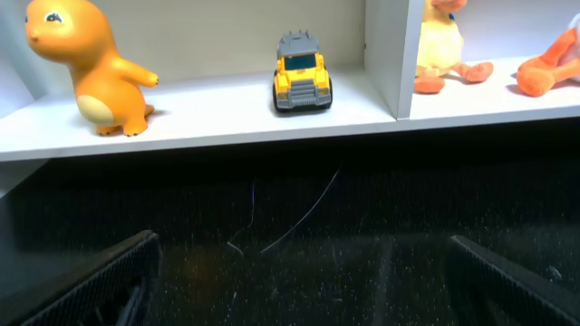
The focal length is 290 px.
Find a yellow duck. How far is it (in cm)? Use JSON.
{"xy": [439, 45], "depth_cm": 33.5}
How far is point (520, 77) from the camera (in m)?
0.299
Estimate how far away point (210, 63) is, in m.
0.461
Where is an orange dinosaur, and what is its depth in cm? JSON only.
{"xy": [91, 72], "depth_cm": 29.0}
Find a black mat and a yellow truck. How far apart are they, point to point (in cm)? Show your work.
Black mat: pixel (362, 208), depth: about 33.0 cm
Yellow truck: pixel (301, 72), depth: about 30.1 cm
Difference across the image: about 16.0 cm
Depth difference = 33.0 - 30.1 = 2.9 cm
Total distance = sqrt(difference across the image^2 + depth difference^2) = sqrt(16.0^2 + 2.9^2) = 16.3 cm
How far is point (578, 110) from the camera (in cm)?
27.4
